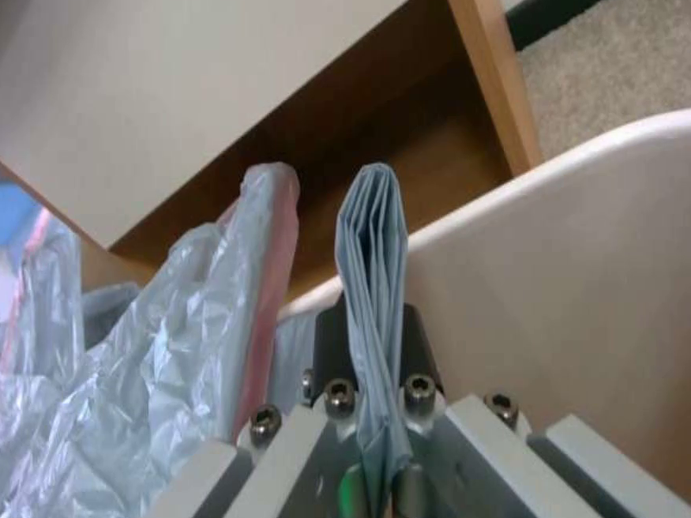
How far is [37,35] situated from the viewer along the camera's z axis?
258 mm

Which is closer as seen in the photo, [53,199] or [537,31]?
[53,199]

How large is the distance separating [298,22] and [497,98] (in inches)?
5.51

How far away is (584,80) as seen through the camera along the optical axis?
51.2 centimetres

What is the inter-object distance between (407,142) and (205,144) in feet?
0.986

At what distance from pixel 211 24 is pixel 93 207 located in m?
0.206

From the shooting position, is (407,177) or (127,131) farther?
(407,177)

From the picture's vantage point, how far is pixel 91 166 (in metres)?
0.332

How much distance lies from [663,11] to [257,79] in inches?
20.68

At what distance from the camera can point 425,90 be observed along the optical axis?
0.564 m

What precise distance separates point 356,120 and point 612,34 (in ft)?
1.187

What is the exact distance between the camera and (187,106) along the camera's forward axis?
292 millimetres

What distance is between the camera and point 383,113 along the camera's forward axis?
1.969 ft

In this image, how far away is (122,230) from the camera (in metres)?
0.384

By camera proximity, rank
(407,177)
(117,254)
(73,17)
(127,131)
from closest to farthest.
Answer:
(73,17) < (127,131) < (117,254) < (407,177)

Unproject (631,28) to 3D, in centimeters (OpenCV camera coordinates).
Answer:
(37.1, -22.4, 50.7)

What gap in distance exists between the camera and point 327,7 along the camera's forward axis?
24.5 cm

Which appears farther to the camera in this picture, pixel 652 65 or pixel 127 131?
pixel 652 65

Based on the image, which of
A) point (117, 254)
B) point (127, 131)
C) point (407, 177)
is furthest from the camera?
point (407, 177)

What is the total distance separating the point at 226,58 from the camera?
268mm

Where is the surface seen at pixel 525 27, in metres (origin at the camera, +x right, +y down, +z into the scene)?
(0.270, -0.261, 0.584)

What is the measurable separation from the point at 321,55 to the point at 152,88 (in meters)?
0.129

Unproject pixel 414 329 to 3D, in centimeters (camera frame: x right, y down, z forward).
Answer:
(2.1, 1.6, 11.8)
